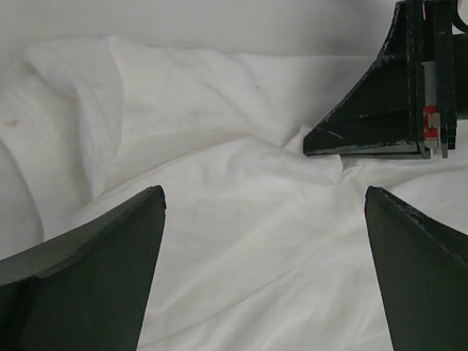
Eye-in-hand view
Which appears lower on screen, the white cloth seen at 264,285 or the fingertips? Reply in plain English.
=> The white cloth seen at 264,285 is lower in the picture.
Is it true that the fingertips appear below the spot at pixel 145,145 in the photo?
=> Yes.
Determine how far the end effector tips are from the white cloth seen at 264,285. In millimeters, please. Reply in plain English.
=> The gap between the jaw tips and the white cloth seen at 264,285 is about 156 mm.
